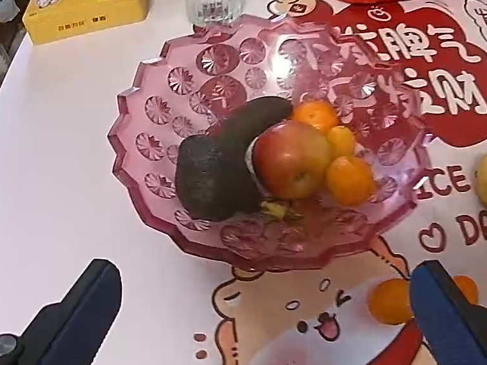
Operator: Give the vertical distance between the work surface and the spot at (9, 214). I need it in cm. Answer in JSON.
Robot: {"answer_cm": 0}
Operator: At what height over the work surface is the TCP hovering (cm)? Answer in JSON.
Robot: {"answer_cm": 19}
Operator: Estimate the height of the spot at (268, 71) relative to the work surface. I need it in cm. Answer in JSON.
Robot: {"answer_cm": 3}
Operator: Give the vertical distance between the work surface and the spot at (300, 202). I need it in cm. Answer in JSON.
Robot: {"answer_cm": 2}
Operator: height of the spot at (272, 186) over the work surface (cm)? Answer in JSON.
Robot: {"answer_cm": 4}
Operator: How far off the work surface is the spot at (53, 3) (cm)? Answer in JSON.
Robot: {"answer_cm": 5}
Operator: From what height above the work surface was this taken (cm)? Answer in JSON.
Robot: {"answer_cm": 32}
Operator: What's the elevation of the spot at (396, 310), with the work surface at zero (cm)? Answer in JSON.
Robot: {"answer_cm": 3}
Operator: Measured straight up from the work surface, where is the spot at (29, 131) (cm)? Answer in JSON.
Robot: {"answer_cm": 0}
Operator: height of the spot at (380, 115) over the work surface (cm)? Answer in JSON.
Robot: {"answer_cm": 4}
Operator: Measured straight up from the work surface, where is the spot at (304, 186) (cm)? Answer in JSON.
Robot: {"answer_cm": 4}
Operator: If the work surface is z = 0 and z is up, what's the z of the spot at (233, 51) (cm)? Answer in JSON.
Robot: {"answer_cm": 5}
